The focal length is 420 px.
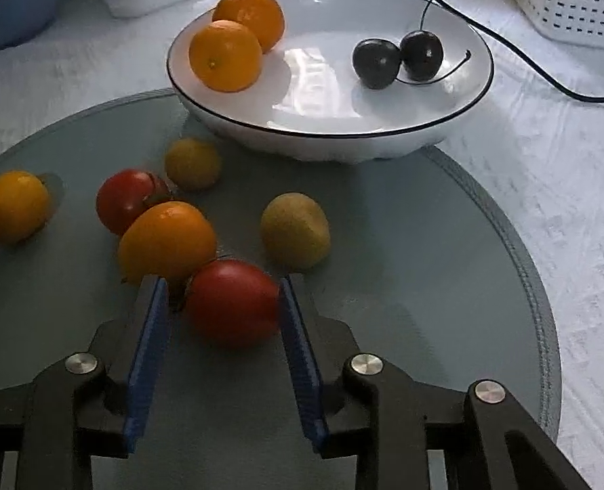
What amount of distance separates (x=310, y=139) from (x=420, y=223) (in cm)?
5.8

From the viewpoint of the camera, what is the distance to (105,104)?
0.225 metres

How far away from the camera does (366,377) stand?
82 millimetres

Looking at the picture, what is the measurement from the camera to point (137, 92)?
234mm

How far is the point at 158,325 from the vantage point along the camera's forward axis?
97mm

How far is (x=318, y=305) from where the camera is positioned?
0.150 metres

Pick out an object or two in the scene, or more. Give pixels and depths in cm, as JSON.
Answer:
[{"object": "red tomato", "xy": [231, 302], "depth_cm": 12.5}]

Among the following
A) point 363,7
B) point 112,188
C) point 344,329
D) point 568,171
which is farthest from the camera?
point 363,7

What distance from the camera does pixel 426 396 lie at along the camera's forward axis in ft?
0.276

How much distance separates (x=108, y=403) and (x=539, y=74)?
0.929 ft

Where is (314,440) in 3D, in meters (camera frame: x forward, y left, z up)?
(0.076, -0.004, -0.039)

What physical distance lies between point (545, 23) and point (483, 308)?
0.788 feet

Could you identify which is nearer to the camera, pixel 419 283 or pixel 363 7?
pixel 419 283

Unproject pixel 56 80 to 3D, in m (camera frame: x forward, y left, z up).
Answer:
(0.248, 0.177, 0.118)

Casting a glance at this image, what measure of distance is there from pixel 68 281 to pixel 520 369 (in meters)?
0.180

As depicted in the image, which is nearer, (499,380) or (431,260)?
(499,380)

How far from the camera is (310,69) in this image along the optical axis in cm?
22.5

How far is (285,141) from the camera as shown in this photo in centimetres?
15.6
